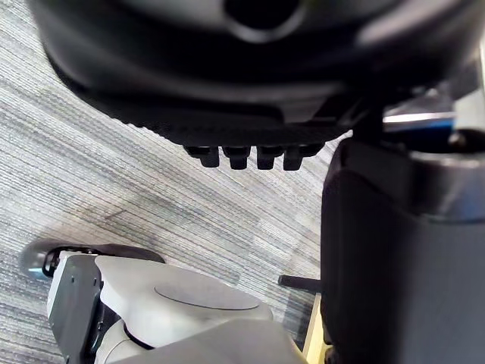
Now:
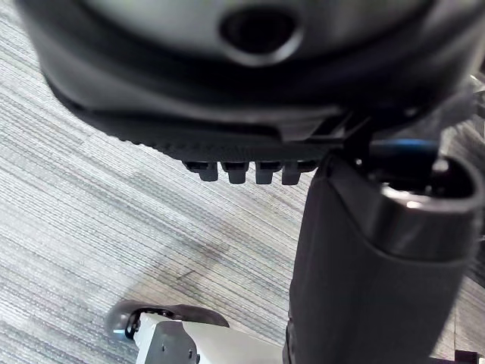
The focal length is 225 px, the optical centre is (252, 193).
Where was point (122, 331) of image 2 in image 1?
[39, 270]
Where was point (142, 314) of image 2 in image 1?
[62, 252]
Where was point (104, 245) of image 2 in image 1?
[8, 177]
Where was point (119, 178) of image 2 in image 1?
[20, 95]
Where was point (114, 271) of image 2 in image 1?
[24, 207]
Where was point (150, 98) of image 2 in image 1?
moved
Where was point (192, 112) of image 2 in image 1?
moved
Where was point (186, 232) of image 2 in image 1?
[114, 168]
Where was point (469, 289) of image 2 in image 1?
hidden
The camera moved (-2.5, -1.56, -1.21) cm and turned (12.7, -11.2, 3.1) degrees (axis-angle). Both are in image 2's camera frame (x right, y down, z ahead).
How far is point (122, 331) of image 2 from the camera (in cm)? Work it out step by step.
Same point in image 1: (39, 270)
Lens distortion: small
With the camera's turn undone = (39, 270) rotated by (-12.7, 11.2, -3.1) degrees = (99, 324)
Parallax in x = 99 − 122 = -23 px
Pixels from centre = 99 − 252 = -153 px
Depth = (focal length × move right − pixels from centre × move ahead) / parallax = (225 × (-2.5) − (-153) × (-1.21)) / (-23) = (-562.5 − 185.13) / (-23) = -747.63 / (-23) = 32.5 cm
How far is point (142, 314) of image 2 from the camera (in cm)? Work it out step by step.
Same point in image 1: (62, 252)
Lens distortion: small
With the camera's turn undone = (62, 252) rotated by (-12.7, 11.2, -3.1) degrees = (120, 306)
Parallax in x = 120 − 142 = -22 px
Pixels from centre = 120 − 252 = -132 px
Depth = (focal length × move right − pixels from centre × move ahead) / parallax = (225 × (-2.5) − (-132) × (-1.21)) / (-22) = (-562.5 − 159.72) / (-22) = -722.22 / (-22) = 32.8 cm
